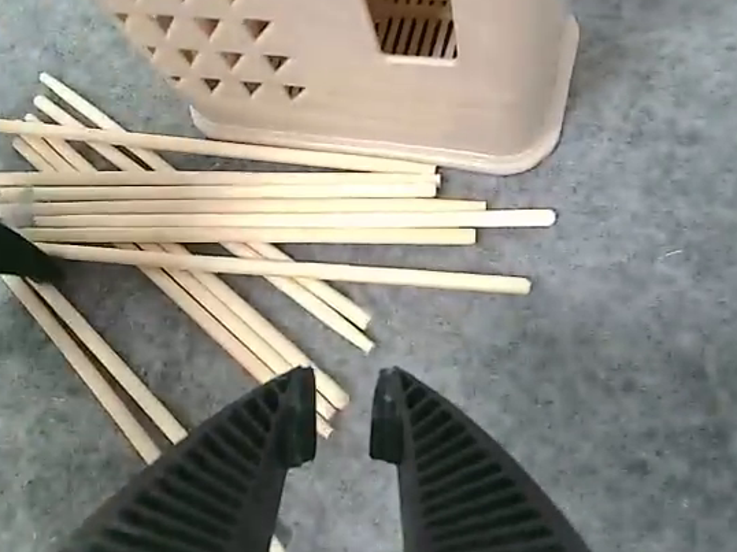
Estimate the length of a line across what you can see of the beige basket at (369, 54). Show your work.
Physical size ≈ 14.8 cm
Opposite edges: (154, 65), (571, 65)
Size in pixels = 571 − 154 = 417 px
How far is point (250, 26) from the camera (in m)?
0.182
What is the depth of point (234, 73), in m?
0.206
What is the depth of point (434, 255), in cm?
21.8
